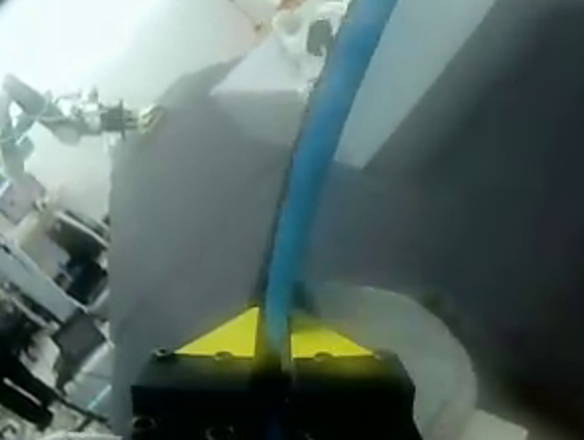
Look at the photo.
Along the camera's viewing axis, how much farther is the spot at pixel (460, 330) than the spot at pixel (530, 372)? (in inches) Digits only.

1.9

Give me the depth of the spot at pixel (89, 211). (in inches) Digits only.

168.9

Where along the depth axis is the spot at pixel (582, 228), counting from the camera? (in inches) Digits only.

7.9

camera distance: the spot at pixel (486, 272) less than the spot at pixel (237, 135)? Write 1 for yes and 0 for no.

1

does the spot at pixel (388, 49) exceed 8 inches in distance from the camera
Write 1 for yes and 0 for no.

1

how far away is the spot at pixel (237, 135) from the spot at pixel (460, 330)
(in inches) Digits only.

24.7

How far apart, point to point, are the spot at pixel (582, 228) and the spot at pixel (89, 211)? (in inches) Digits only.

186.3

